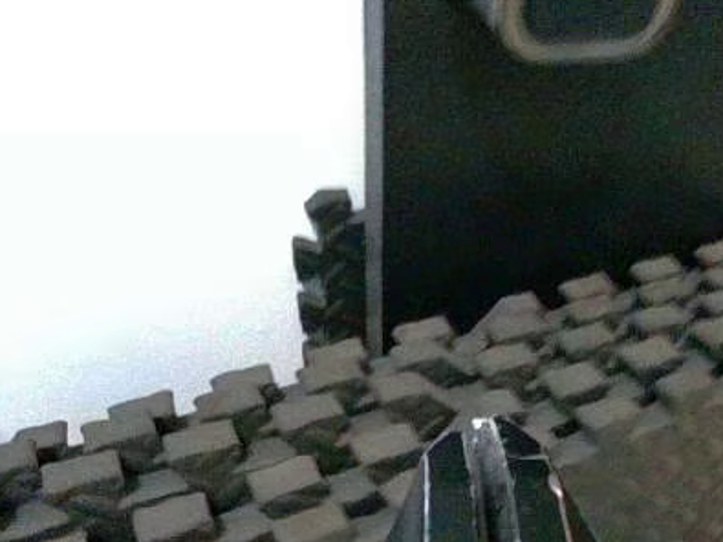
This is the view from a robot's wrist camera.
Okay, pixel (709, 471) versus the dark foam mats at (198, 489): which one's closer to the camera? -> the dark foam mats at (198, 489)
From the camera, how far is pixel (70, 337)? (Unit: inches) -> approx. 21.7 inches
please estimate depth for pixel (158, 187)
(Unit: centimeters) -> approx. 47.9 centimeters
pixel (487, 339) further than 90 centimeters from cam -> nope
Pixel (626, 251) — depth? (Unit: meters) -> approx. 0.439 meters
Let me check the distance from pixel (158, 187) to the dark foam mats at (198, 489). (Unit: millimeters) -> approx. 210 millimeters
